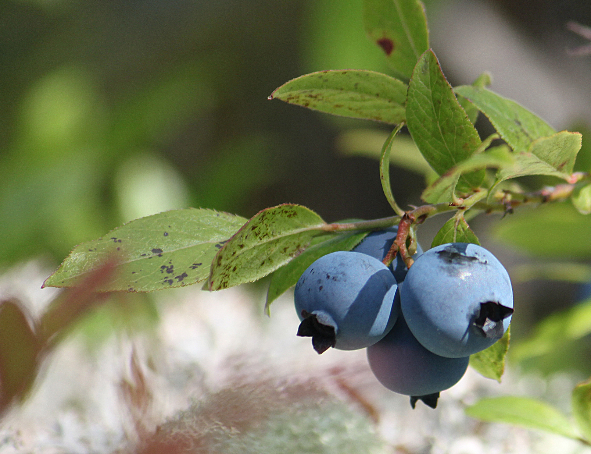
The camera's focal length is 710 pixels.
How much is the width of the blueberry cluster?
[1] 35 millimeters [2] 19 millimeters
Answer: [2]
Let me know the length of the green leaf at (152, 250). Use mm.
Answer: 19 millimeters
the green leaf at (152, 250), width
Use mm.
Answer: 7 millimeters
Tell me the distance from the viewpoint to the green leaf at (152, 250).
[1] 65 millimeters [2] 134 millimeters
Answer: [1]
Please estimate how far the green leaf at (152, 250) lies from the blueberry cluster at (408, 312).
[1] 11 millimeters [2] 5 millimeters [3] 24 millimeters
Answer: [3]
